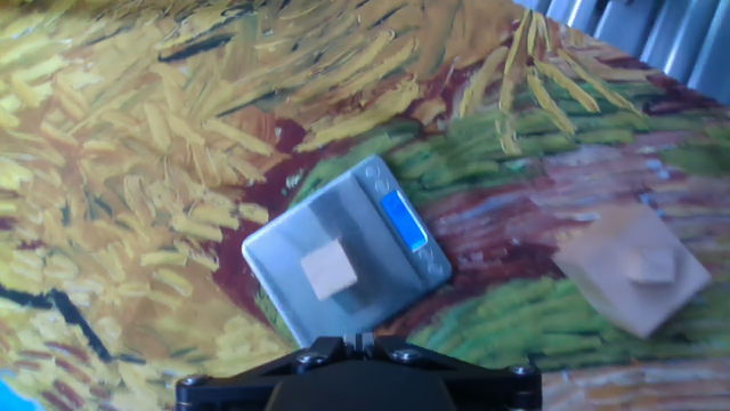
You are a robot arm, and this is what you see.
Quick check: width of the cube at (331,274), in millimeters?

31 mm

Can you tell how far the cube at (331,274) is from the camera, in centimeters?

34.7 cm

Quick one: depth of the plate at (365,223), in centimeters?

37.9 cm

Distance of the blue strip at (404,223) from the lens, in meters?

0.381 m

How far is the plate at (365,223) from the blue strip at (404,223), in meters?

0.029 m

